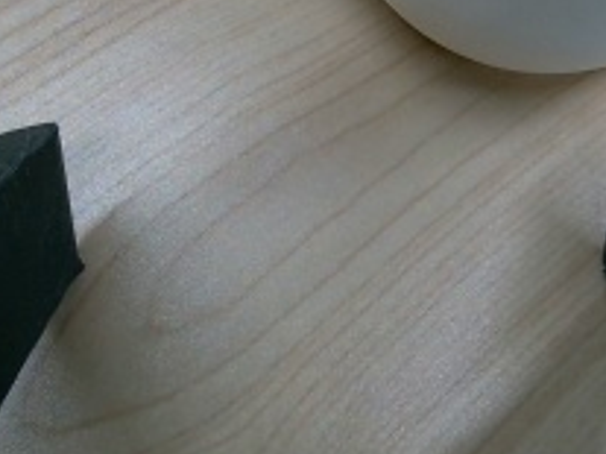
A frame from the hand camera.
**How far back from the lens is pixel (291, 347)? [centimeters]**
12.7 cm

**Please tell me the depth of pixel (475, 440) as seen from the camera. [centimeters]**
12.5 cm

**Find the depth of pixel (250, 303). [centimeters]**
12.8 cm

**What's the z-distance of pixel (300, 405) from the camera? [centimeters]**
12.4 cm

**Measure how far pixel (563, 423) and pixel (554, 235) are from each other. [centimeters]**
3.8 cm

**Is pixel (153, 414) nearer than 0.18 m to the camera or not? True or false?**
True

